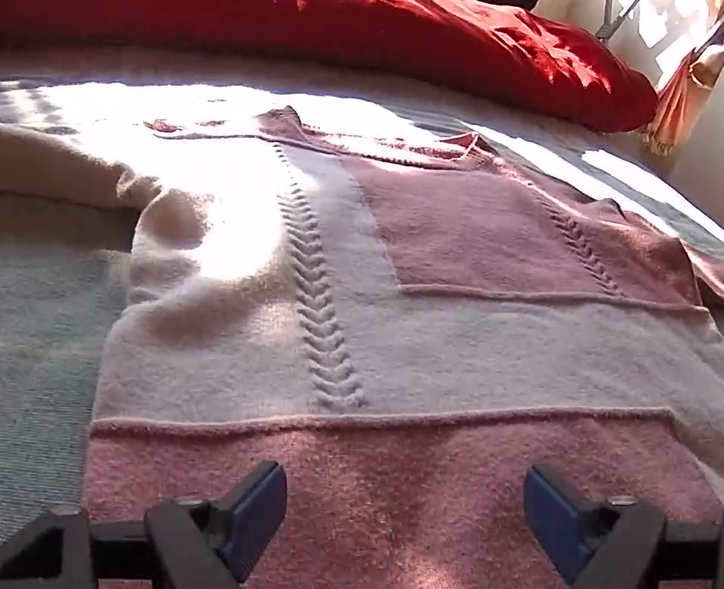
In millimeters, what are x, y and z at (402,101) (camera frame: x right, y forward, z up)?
(50, 715, 254)

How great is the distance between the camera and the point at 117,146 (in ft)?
1.225

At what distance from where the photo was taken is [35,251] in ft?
0.890

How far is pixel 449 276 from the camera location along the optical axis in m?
0.339

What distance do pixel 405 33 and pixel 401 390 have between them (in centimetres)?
69.8

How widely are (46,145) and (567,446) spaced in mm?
342

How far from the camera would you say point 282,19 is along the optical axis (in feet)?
2.361

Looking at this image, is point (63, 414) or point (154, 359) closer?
point (63, 414)

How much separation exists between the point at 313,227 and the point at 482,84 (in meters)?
0.658

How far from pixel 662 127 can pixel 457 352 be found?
86.30 inches

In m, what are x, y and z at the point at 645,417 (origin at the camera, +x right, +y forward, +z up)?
(0.155, 0.277, -0.066)

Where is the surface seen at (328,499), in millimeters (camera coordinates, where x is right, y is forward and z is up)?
(-13, 191, -72)

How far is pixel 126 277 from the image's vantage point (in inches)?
10.85

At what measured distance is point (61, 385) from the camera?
0.205 metres

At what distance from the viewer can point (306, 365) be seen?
0.805 feet

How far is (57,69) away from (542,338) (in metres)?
0.591

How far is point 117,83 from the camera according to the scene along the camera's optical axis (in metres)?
0.541

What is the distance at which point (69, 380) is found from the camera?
208mm

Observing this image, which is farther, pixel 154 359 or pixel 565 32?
pixel 565 32

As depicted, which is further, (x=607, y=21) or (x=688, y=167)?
(x=607, y=21)

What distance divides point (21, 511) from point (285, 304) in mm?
159

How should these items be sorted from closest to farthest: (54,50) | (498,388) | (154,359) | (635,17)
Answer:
1. (154,359)
2. (498,388)
3. (54,50)
4. (635,17)

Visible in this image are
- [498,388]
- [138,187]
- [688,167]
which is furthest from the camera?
[688,167]
